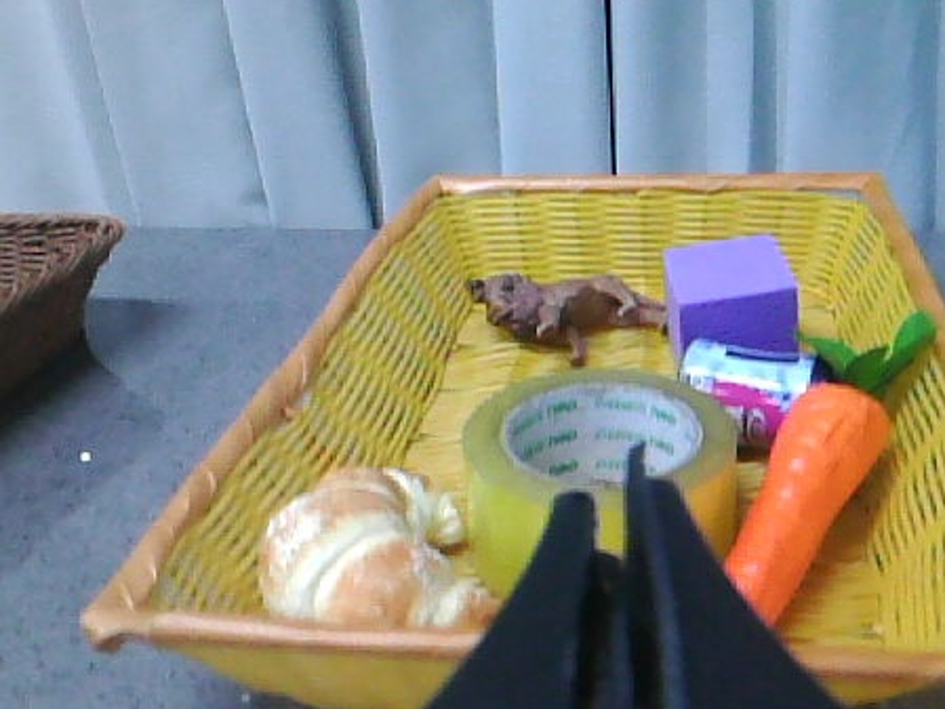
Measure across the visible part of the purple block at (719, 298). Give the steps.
True span ≈ 6.2 cm
Edge pixels: (669, 303), (797, 291)
Apparent span = √((797 − 669)² + (303 − 291)²) = 129 px
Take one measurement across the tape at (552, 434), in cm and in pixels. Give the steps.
True span ≈ 10.3 cm
Edge pixels: (469, 494), (734, 446)
Apparent span = √((734 − 469)² + (494 − 446)²) = 269 px
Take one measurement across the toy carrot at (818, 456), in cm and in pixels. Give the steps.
True span ≈ 3.7 cm
Edge pixels: (776, 437), (866, 477)
Apparent span = √((866 − 776)² + (477 − 437)²) = 98 px
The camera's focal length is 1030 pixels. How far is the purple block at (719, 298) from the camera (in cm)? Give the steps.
Distance = focal length × true span ÷ apparent span = 1030 × 6.2 ÷ 129 = 49.5 cm
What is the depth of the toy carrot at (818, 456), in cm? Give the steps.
Distance = focal length × true span ÷ apparent span = 1030 × 3.7 ÷ 98 = 38.9 cm
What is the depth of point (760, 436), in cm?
46.5
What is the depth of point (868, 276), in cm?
56.8
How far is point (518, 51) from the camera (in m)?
0.748
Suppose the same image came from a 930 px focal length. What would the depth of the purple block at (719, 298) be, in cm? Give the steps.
Distance = focal length × true span ÷ apparent span = 930 × 6.2 ÷ 129 = 44.7 cm
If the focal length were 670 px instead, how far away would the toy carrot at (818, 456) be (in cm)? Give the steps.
Distance = focal length × true span ÷ apparent span = 670 × 3.7 ÷ 98 = 25.3 cm
